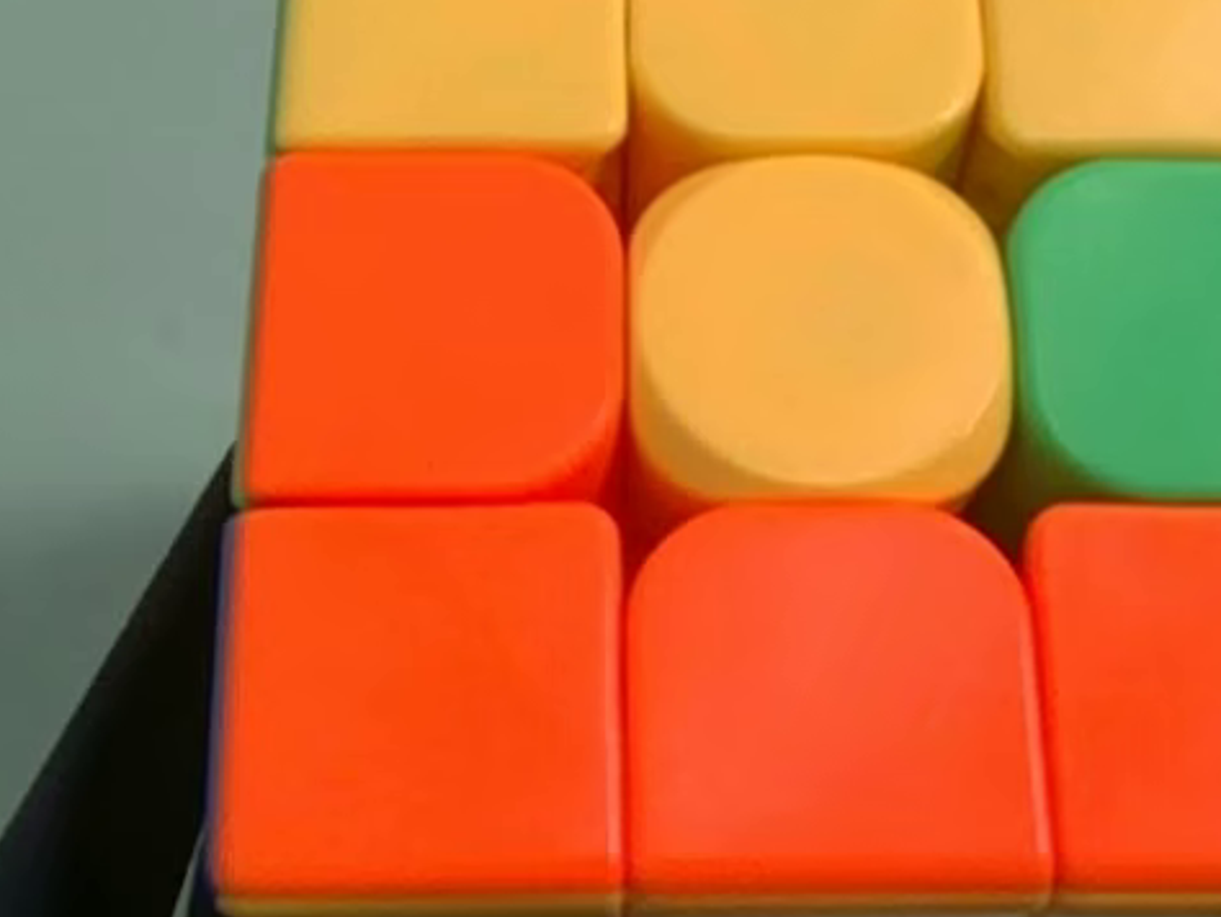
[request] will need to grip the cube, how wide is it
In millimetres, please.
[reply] 20 mm
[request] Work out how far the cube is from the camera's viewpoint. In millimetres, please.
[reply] 85 mm
